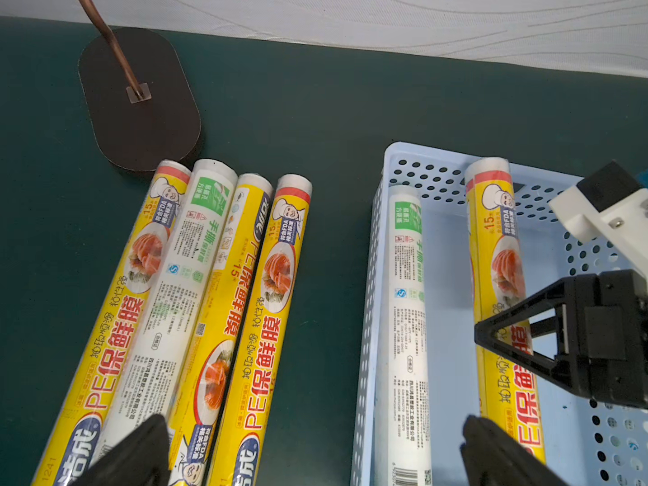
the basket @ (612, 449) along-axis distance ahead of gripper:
0.115 metres
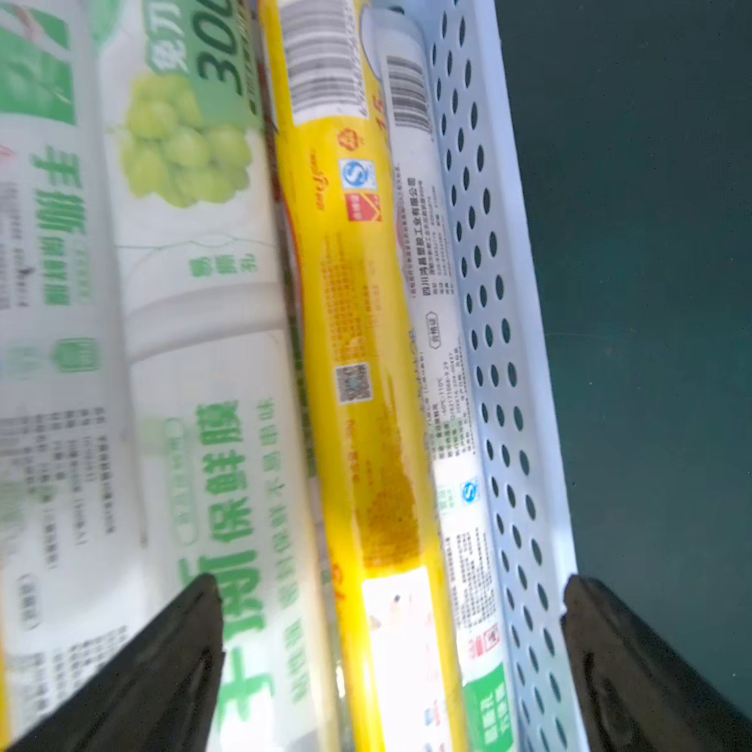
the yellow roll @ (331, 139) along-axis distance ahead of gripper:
0.087 metres
